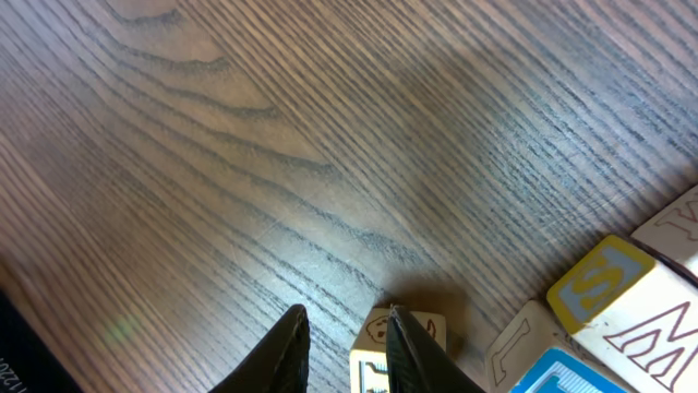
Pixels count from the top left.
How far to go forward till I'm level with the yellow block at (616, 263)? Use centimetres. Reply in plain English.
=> For the fingertips to be even with the yellow block at (616, 263), the arm must advance 1.3 cm.
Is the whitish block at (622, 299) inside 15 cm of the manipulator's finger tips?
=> Yes.
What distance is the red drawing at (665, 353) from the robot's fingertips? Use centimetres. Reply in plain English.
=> Measured at the fingertips, my distance to the red drawing at (665, 353) is 8.2 cm.
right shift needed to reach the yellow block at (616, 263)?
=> Yes.
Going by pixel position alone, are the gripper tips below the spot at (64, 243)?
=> Yes.
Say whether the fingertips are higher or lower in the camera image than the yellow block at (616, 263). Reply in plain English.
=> In the camera image, the fingertips appear lower than the yellow block at (616, 263).
